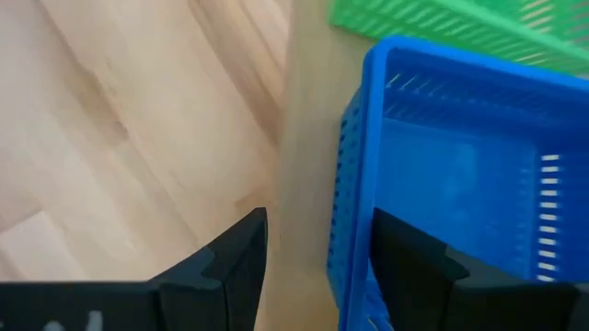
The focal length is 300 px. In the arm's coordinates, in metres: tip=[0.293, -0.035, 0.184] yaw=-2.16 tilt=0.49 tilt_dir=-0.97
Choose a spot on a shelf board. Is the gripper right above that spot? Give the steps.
Shelf board: at (304, 185)
Going straight down, the gripper lands at: (264, 203)
Error right in the image ≈ 0.006 m
Error up in the image ≈ 0.014 m
Image right, in the arm's axes = (cos(yaw), sin(yaw)) = (cos(-2.16), sin(-2.16)) = (-0.556, -0.831)
Image up, in the arm's axes = (-sin(yaw), cos(yaw)) = (0.831, -0.556)
Move = error right · image right + error up · image up = 0.006 · (-0.556, -0.831) + 0.014 · (0.831, -0.556) = (0.008, -0.013) m
New position = tip + move = (0.293, -0.035) + (0.008, -0.013) = (0.301, -0.048) m
Distance to move = √(0.008² + (-0.013)²) = 0.015 m
Lined up (within 0.02 m)? 0.015 < 0.02, so yes
